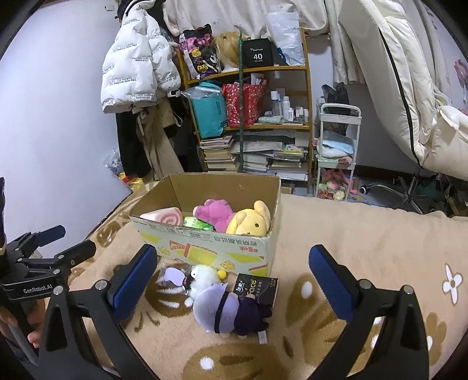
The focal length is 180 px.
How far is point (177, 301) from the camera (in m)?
0.256
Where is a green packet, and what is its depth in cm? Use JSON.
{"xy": [192, 222], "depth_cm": 35.3}
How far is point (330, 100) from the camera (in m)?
0.620
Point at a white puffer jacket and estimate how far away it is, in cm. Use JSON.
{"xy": [140, 73], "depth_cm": 62.8}
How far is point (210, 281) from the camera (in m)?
0.241
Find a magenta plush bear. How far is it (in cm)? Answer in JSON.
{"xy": [216, 212], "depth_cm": 33.4}
